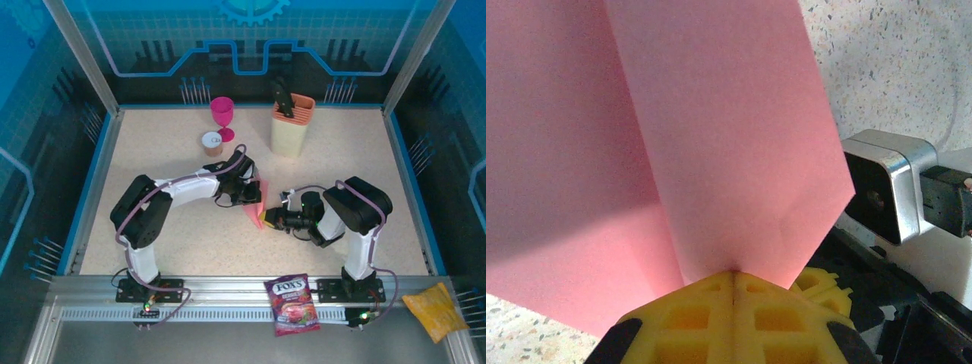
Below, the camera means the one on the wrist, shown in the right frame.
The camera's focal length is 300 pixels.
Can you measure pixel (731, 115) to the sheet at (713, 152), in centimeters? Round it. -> Approx. 1 cm.
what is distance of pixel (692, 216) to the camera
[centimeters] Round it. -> Approx. 8 cm.
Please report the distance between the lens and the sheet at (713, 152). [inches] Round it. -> Approx. 3 in.
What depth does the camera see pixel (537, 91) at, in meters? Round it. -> Approx. 0.09 m.
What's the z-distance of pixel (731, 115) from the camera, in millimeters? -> Approx. 78 mm.
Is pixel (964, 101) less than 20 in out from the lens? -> Yes.
